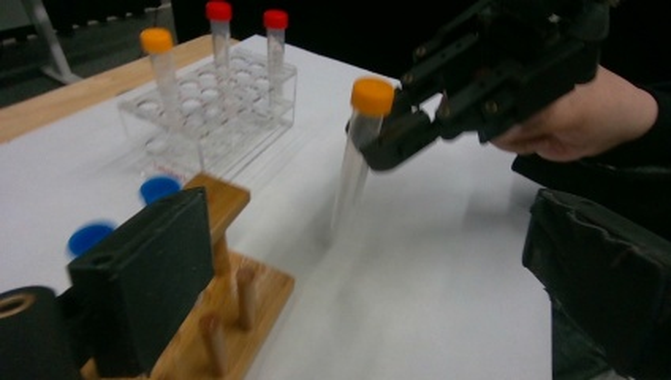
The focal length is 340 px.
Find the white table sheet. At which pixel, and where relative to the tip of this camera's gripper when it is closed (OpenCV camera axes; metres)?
[410,268], offset (0.052, 0.056, 0.168)

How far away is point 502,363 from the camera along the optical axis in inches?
9.13

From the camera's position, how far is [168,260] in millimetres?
69

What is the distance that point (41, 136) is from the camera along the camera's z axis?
0.339 meters

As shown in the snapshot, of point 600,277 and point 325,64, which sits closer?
point 600,277

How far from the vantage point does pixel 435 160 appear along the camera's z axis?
397 millimetres

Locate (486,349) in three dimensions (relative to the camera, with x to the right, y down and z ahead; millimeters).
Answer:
(105, 111, 238)

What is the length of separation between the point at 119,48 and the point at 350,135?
83.87 inches

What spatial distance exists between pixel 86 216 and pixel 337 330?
222 mm

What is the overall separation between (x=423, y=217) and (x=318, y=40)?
2.815 ft

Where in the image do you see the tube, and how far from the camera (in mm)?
(353, 149), 193 mm

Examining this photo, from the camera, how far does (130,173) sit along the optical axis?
320 millimetres

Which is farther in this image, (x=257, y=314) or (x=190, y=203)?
(x=257, y=314)

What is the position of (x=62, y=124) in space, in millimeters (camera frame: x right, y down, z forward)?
(-287, -70, 358)

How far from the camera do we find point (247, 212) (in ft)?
0.997

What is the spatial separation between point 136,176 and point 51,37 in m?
1.581

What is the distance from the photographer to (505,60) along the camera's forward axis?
7.14 inches

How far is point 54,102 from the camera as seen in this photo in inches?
16.45

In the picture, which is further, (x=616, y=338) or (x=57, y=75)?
(x=57, y=75)
